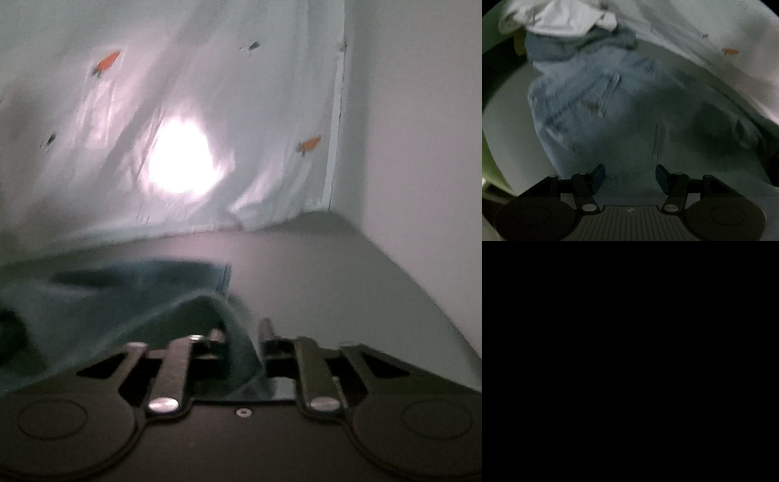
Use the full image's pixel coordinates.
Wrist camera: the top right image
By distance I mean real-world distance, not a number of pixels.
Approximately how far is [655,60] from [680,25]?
0.255 m

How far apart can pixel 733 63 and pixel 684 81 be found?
0.280 m

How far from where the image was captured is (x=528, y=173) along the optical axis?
174 mm

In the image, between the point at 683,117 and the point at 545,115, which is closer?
the point at 545,115

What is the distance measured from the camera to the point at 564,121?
200 millimetres

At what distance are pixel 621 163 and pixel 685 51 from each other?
562mm

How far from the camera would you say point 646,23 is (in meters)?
0.498

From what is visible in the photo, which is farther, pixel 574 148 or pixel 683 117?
pixel 683 117

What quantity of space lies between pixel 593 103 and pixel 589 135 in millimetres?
58

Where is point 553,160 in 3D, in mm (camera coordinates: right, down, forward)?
(-112, 41, 174)

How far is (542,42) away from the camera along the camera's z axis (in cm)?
27.5

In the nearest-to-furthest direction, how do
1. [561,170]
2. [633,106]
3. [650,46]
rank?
[561,170] < [633,106] < [650,46]

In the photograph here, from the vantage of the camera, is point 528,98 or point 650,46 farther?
point 650,46

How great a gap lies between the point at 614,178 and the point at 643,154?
0.057m

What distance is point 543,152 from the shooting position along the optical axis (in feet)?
0.645

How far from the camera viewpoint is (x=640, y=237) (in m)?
0.041

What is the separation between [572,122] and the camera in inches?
7.98

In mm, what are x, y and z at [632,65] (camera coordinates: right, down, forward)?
(3, -177, 332)

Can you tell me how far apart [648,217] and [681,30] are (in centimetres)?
62.9

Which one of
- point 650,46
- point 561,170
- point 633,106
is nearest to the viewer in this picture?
point 561,170

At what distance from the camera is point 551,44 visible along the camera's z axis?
286 mm

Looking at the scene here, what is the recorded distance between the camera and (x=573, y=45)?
1.042 feet

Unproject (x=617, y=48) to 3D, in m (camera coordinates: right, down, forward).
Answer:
(-0.039, -0.246, 0.352)
